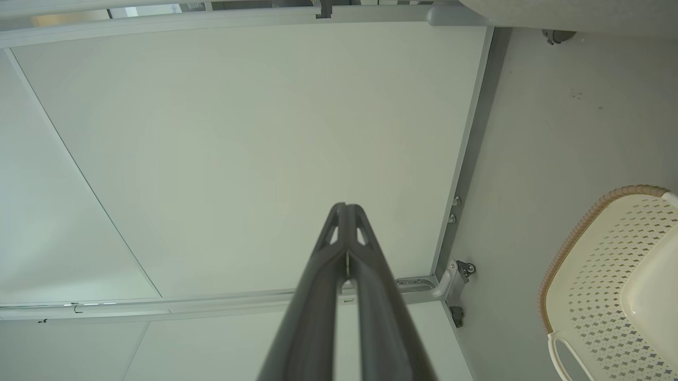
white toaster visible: 0
point <601, 265> depth estimate: 15.1 in
distance from point <412, 262> to the basket seen at <608, 274>: 27.9 in
